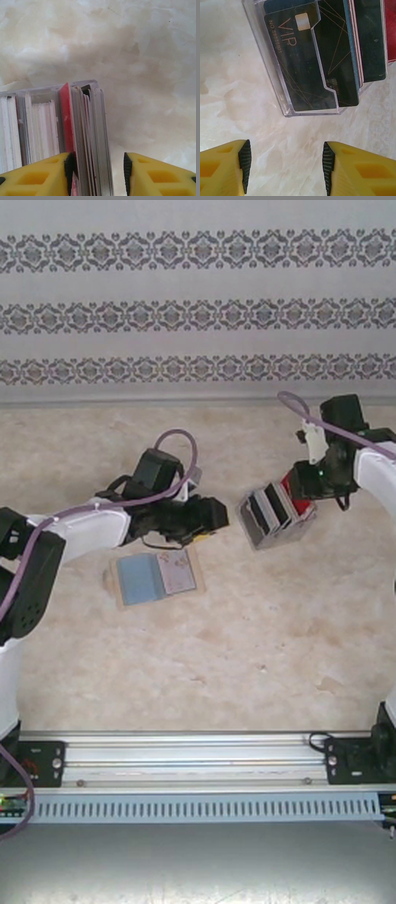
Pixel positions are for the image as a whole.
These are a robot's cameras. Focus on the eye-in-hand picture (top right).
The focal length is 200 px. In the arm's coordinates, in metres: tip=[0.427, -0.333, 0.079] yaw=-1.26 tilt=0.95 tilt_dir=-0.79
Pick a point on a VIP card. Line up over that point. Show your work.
VIP card: at (291, 70)
Where the gripper would land: (217, 124)
Gap right in the picture ~ 0.048 m
Gap up in the picture ~ 0.034 m
Picture right, in the arm's axes = (cos(yaw), sin(yaw)) = (cos(-1.26), sin(-1.26)) = (0.306, -0.952)
Picture up, in the arm's axes = (-sin(yaw), cos(yaw)) = (0.952, 0.306)
Move = gap right * picture right + gap up * picture up = 0.048 * (0.306, -0.952) + 0.034 * (0.952, 0.306) = (0.047, -0.035) m
New position = tip + move = (0.427, -0.333) + (0.047, -0.035) = (0.474, -0.368) m
Distance to move = sqrt(0.047**2 + (-0.035)**2) = 0.059 m
Lined up already (within 0.02 m)? 0.059 >= 0.02, so no
